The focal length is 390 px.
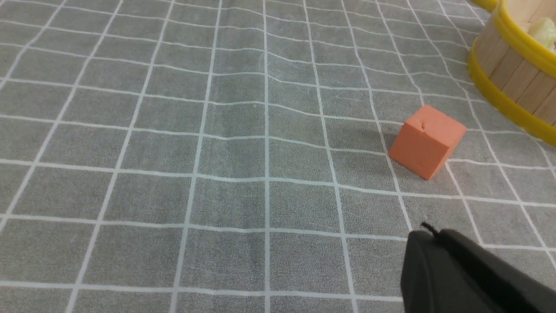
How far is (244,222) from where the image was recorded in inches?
9.27

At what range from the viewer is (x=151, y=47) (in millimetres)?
343

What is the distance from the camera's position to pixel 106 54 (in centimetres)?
32.5

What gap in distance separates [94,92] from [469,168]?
0.954 ft

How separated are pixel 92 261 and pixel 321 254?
0.124 metres

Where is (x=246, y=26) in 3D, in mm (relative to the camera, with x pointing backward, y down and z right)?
(-394, -135, -34)

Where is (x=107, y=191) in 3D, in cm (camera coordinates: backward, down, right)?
(-23.4, 1.8, -10.3)

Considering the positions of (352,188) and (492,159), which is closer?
(352,188)

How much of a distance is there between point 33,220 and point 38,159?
0.046 metres

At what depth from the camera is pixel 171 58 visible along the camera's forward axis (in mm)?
338

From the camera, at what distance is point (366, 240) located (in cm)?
24.3

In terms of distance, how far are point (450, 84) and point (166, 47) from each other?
0.270 m

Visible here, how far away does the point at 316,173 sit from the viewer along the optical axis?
0.273 meters

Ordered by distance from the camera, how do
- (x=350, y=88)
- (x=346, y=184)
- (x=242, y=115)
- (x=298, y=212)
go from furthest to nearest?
(x=350, y=88) > (x=242, y=115) > (x=346, y=184) > (x=298, y=212)

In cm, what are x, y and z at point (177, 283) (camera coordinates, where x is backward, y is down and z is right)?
(-20.3, 6.3, -5.3)

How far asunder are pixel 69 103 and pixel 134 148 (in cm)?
6.5

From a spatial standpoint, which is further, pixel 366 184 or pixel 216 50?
pixel 216 50

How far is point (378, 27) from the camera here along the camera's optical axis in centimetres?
45.0

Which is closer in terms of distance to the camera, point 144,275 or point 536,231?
point 144,275

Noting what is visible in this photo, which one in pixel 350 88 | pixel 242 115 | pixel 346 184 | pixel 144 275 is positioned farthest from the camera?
pixel 350 88

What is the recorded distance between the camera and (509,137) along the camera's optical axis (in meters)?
0.344

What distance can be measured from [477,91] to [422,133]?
0.161 m

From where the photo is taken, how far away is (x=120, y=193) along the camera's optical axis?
235 mm
